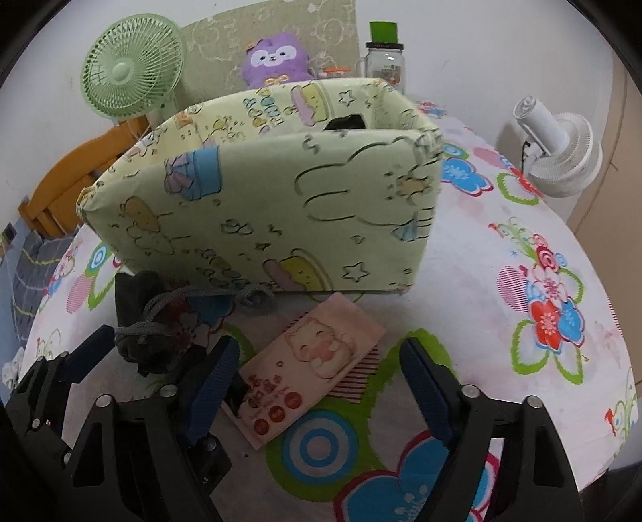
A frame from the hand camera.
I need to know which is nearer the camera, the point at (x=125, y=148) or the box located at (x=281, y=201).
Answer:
box located at (x=281, y=201)
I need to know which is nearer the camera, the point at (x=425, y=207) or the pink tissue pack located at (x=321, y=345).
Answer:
point at (x=425, y=207)
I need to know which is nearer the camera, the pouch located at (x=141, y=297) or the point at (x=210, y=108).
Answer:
pouch located at (x=141, y=297)
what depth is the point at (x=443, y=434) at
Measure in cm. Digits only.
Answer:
6.3
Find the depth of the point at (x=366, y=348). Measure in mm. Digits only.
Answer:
122
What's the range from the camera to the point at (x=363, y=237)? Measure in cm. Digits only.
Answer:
10.9
